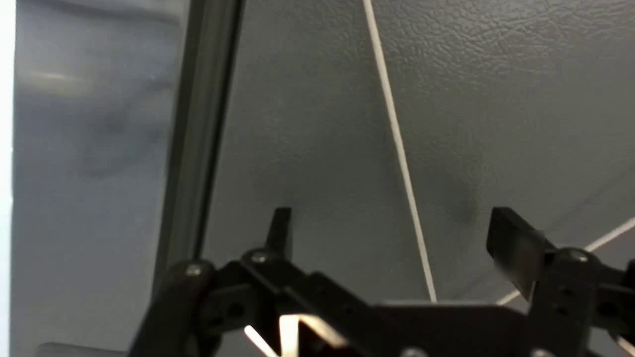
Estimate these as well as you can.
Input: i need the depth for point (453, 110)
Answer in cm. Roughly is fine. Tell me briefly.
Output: Point (453, 110) sits 16 centimeters from the camera.
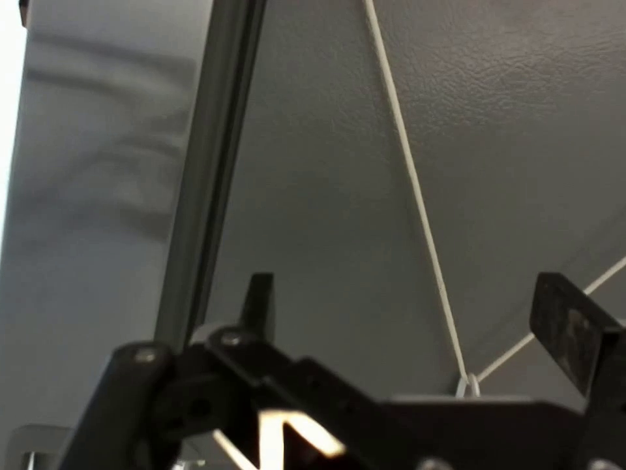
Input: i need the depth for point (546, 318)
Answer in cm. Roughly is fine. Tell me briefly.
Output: Point (546, 318) sits 15 centimeters from the camera.
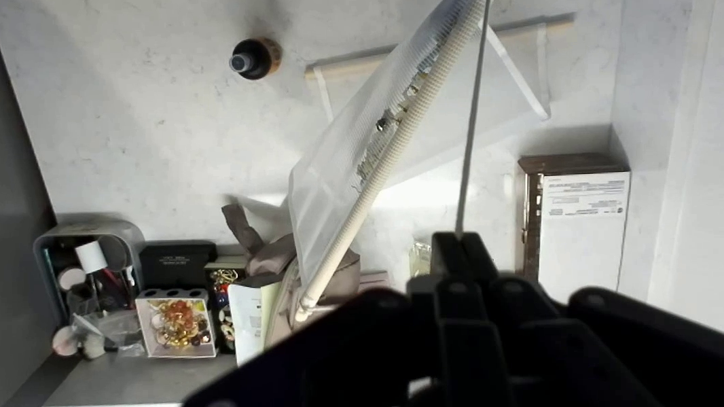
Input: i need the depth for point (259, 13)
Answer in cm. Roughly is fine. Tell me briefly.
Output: Point (259, 13) sits 66 centimeters from the camera.
